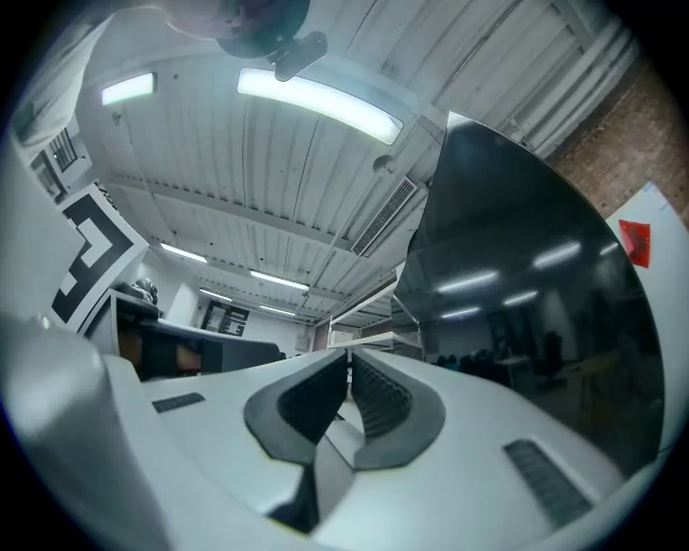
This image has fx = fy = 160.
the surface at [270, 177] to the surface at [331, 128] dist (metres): 0.9
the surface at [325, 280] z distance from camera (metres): 3.6
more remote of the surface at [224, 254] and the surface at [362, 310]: surface at [224, 254]
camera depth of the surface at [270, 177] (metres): 1.6
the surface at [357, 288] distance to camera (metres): 3.8
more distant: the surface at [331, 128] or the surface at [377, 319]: surface at [377, 319]
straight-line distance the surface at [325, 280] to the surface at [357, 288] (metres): 0.8
